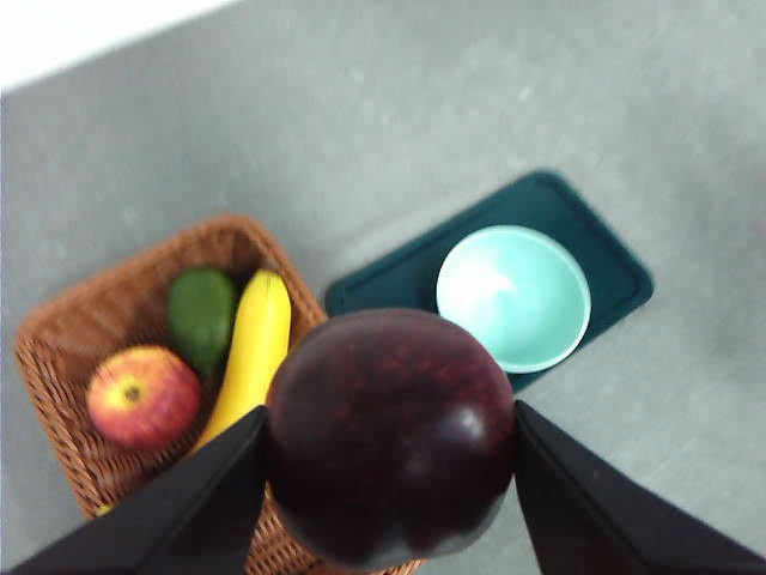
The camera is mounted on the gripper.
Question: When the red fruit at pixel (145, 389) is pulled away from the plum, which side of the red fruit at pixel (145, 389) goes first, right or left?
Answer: Left.

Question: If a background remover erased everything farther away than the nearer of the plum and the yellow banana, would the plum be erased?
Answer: No.

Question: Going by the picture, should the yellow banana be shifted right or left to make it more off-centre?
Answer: Left.

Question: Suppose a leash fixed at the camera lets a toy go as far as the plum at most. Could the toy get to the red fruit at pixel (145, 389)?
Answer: No.

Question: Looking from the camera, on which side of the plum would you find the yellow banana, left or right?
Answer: Left.

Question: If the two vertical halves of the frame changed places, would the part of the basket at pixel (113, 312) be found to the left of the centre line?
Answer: No.

